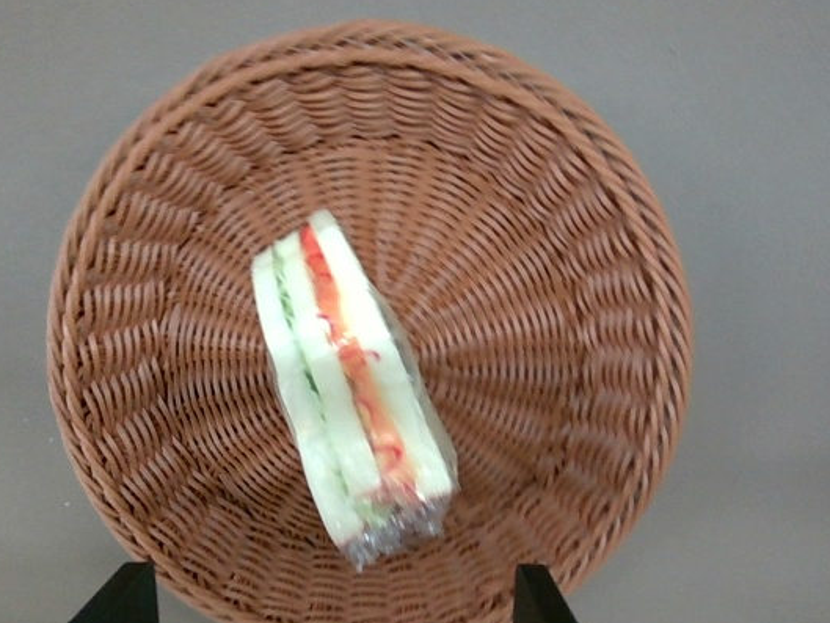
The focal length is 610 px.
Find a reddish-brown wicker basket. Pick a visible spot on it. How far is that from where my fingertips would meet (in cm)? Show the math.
Where the fingertips would meet: pixel (340, 573), depth ≈ 16.3 cm
Reddish-brown wicker basket: pixel (501, 217), depth ≈ 30.3 cm
Ahead = object depth − fingertip depth = 30.3 − 16.3 = 14.0 cm
Right of the fingertips ≈ 7.0 cm
Down from the fingertips ≈ -13.3 cm
Distance = √(ahead² + right² + down²) = √(14.0² + 7.0² + (-13.3)²) = 20.5 cm
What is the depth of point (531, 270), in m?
0.306
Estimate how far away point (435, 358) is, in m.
0.314
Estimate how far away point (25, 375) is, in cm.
33.1
